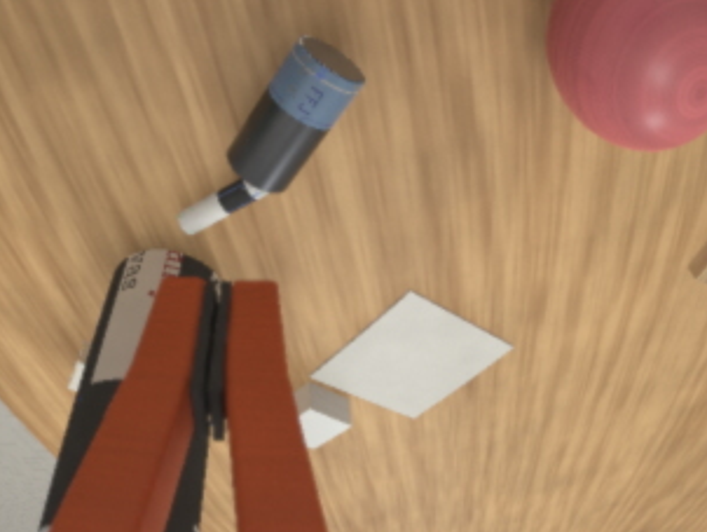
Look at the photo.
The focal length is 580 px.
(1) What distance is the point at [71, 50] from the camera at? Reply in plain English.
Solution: Somewhere near 17.7 centimetres.
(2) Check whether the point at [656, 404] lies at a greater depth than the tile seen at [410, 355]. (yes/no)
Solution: yes
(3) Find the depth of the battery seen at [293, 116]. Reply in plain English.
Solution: 17.8 centimetres.
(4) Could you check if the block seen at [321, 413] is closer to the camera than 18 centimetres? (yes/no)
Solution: no
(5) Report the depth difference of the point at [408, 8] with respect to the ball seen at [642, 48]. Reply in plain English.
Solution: Close to 4.6 centimetres.
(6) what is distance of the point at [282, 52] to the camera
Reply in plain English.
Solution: I'd say 18.8 centimetres.
